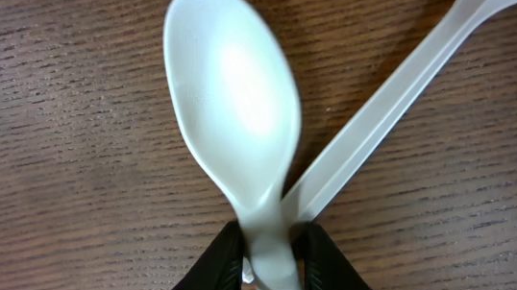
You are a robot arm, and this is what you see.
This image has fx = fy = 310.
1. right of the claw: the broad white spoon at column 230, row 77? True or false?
False
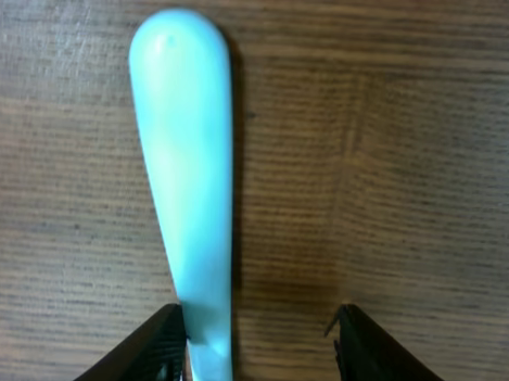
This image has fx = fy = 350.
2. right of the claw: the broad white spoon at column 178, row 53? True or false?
False
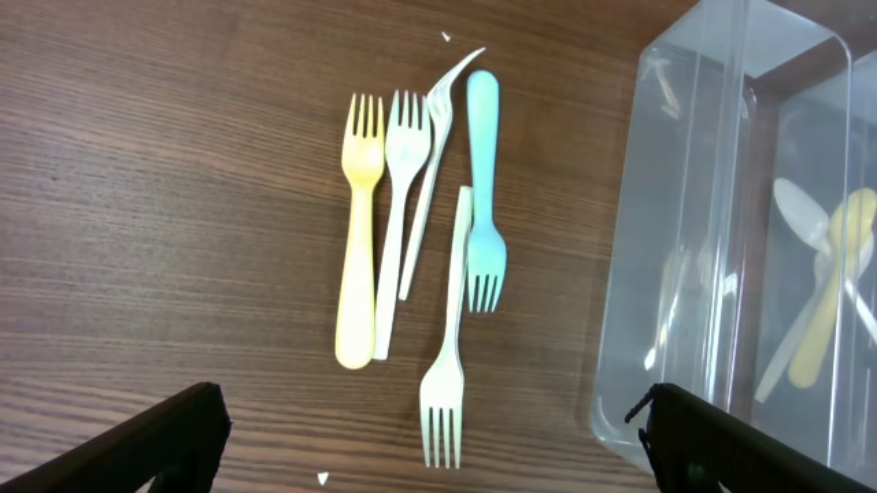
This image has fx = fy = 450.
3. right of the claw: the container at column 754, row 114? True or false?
True
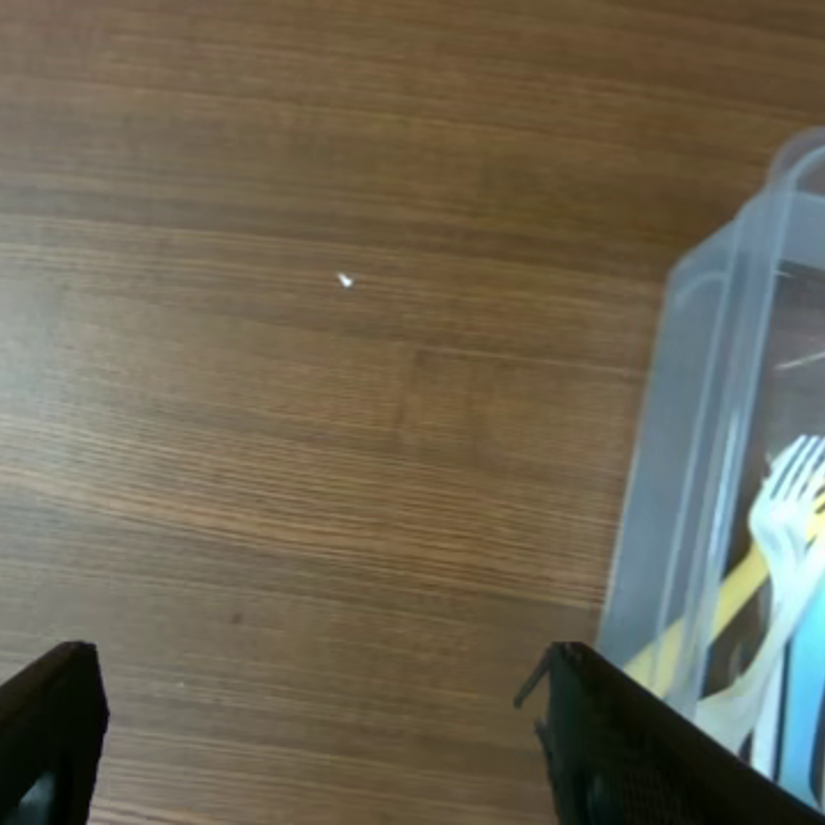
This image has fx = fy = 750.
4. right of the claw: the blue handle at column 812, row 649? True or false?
True
